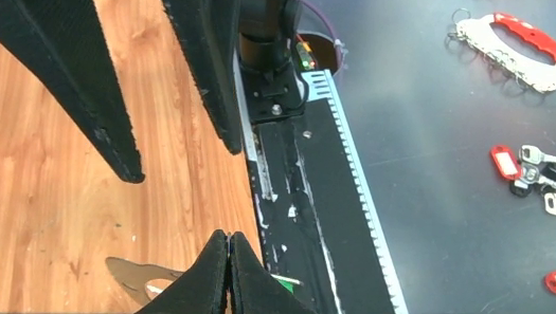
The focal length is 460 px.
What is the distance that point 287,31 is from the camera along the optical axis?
1.727 feet

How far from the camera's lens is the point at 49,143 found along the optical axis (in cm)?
55.9

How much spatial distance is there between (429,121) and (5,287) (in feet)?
1.739

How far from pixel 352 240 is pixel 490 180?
181 millimetres

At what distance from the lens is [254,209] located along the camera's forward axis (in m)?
0.520

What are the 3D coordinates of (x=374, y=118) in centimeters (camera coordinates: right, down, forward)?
(11.8, -4.7, 59.0)

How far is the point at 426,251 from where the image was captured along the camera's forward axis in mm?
497

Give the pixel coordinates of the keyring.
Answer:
[128,273]

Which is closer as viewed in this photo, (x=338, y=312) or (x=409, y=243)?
(x=338, y=312)

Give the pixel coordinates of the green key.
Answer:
[286,284]

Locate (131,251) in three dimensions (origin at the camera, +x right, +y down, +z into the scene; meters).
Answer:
(-0.161, 0.103, 0.485)

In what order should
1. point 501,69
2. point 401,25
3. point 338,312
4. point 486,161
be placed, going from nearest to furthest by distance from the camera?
1. point 338,312
2. point 486,161
3. point 501,69
4. point 401,25

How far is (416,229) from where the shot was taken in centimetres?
51.0

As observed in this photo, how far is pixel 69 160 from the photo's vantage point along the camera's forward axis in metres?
0.545

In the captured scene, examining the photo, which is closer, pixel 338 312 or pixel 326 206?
pixel 338 312

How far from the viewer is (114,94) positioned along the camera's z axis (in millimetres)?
139

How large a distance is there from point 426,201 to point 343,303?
0.509ft

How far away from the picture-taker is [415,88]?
2.034ft

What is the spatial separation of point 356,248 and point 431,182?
125 mm
